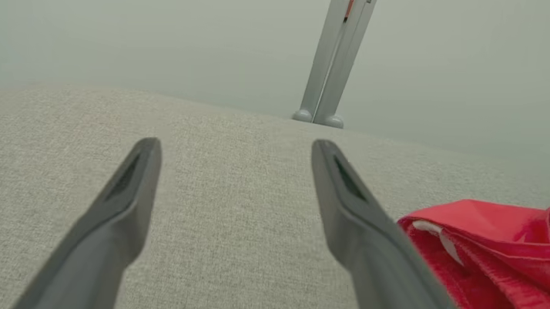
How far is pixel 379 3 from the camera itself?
662 millimetres

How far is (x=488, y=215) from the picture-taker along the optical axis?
0.876ft

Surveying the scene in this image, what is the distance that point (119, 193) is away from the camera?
0.266ft

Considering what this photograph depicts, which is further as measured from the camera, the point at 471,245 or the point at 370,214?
the point at 471,245

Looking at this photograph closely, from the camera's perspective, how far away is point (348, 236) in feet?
0.283

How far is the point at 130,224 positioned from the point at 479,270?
219 millimetres

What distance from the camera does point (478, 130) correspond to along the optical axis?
2.610 feet

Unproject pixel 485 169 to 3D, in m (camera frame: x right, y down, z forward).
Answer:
(0.238, 0.016, 0.463)

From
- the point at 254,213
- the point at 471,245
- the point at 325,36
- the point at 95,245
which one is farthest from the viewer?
the point at 325,36

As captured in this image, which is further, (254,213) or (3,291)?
(254,213)

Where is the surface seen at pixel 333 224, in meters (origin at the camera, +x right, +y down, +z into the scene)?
(0.013, 0.016, 0.091)

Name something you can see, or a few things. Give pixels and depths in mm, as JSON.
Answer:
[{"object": "garment", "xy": [541, 297], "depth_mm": 204}]

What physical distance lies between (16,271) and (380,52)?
2.163 feet

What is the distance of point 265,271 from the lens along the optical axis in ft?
0.837

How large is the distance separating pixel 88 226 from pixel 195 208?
216 millimetres

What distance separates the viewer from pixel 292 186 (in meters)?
0.335

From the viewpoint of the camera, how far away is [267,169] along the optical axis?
0.346 m

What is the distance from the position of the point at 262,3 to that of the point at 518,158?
60.8 cm
